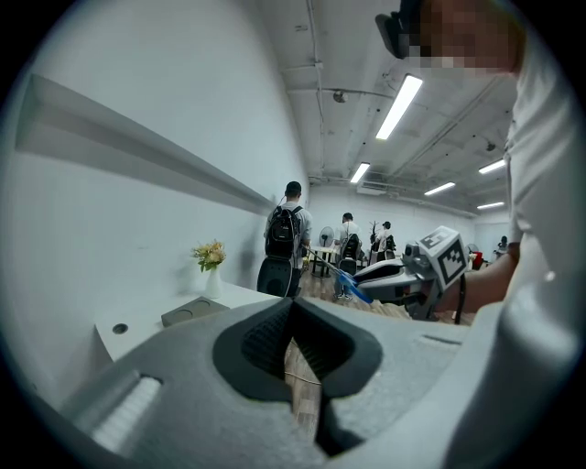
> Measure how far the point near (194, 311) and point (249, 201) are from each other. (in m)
1.11 meters
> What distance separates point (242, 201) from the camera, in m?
1.23 meters
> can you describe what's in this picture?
a fisheye view over a gripper's dark jaws shows a white room with a vase of flowers on a white table, several people further back and someone close by on the right with their face blurred out.
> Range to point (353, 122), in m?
2.09 meters
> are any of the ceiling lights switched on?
yes, they're lit
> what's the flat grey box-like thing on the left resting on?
a white table
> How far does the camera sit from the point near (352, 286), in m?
0.20 meters
